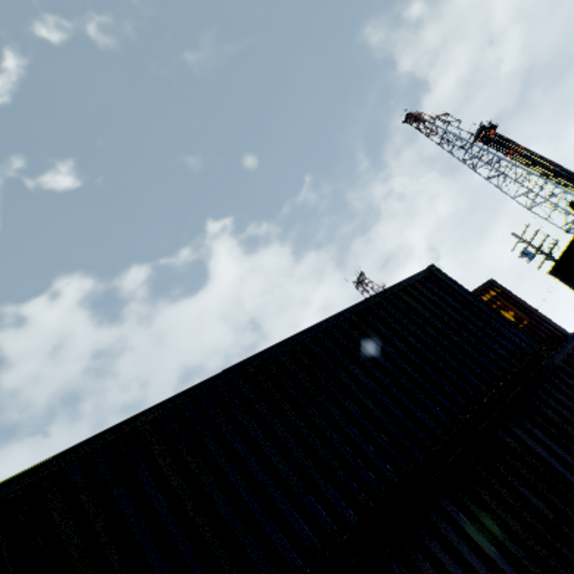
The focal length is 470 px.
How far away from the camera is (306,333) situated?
8.27 metres

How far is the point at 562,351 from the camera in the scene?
9597 millimetres

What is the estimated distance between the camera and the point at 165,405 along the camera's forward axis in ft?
21.9

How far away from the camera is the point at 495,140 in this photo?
53.2 metres

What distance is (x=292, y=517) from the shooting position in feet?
19.6

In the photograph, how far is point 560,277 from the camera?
76.3ft
